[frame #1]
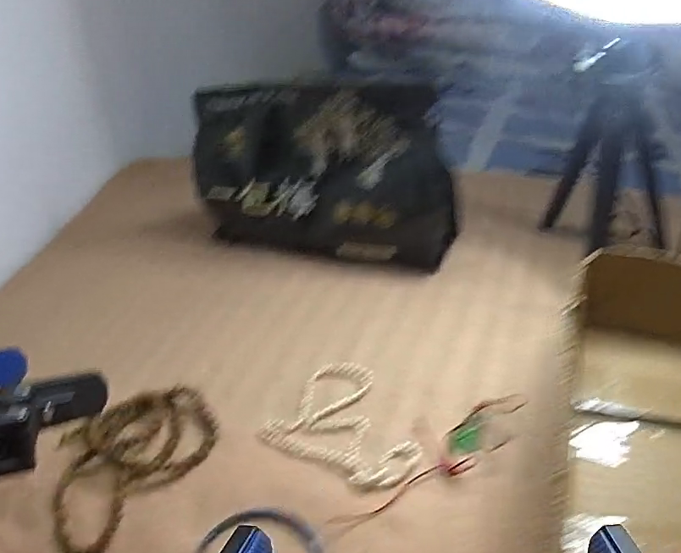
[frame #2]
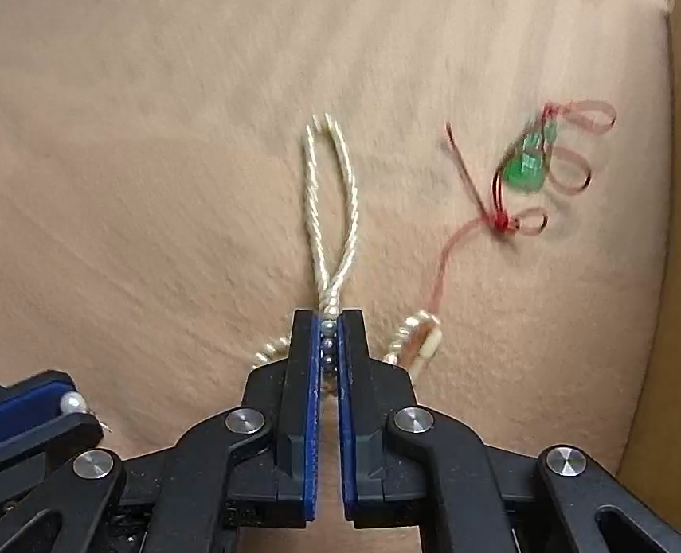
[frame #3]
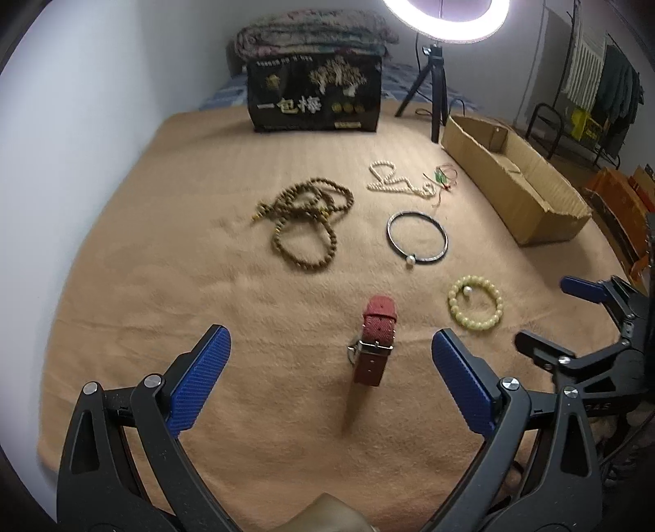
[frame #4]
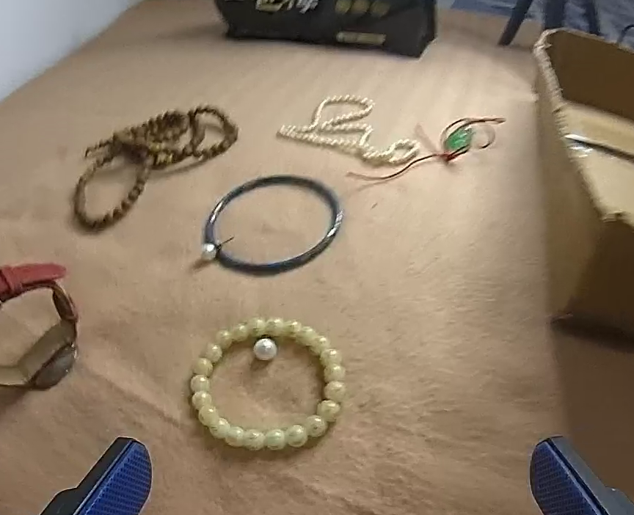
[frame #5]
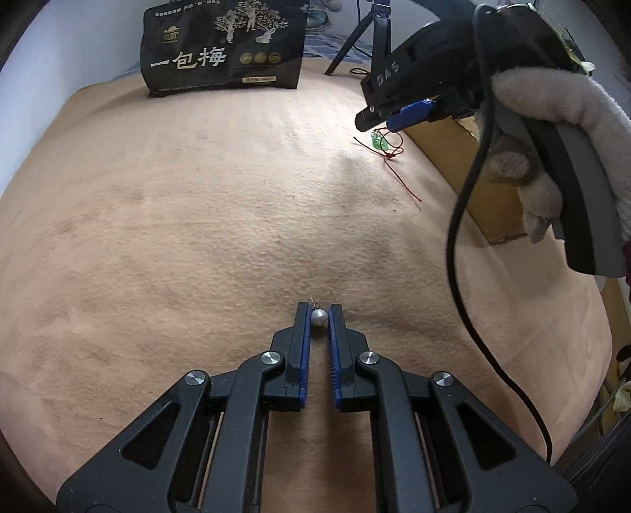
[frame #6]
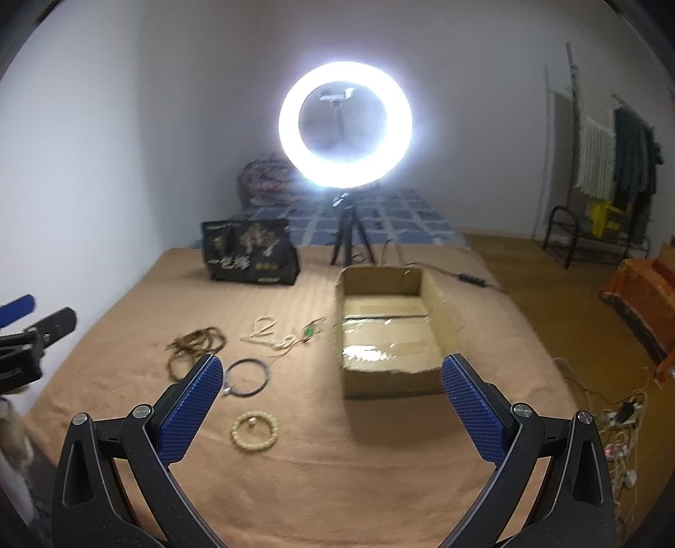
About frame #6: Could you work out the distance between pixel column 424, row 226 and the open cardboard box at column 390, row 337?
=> ~0.670 metres
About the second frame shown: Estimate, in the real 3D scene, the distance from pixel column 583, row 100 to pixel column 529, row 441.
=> ~0.121 metres
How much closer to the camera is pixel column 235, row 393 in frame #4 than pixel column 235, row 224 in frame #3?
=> 0.094 metres
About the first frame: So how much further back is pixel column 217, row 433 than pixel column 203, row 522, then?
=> ~0.050 metres
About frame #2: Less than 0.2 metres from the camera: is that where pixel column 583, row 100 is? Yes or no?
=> yes
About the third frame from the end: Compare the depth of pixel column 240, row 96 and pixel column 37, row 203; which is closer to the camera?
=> pixel column 37, row 203
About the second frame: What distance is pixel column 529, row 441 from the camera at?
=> ~0.133 metres
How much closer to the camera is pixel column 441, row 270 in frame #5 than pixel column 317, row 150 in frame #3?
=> 0.210 metres
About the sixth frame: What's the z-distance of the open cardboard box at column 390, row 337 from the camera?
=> ~0.406 metres
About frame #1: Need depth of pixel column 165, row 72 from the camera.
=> ~0.737 metres
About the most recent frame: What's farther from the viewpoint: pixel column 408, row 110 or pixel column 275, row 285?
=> pixel column 275, row 285
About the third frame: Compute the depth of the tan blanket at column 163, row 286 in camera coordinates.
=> ~0.210 metres
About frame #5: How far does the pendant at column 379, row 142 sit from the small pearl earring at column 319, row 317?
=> ~0.192 metres
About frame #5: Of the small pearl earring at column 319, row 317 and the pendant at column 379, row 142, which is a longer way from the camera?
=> the pendant
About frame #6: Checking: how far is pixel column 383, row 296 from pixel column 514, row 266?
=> ~1.294 metres
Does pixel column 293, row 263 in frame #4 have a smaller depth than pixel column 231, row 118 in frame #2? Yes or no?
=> no
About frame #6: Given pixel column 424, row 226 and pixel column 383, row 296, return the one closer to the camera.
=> pixel column 383, row 296
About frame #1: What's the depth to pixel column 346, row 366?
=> ~0.330 metres
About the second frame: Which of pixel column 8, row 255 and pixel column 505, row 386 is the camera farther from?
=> pixel column 8, row 255
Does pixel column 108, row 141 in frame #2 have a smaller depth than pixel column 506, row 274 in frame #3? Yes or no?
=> yes
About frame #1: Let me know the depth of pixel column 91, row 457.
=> ~0.295 metres
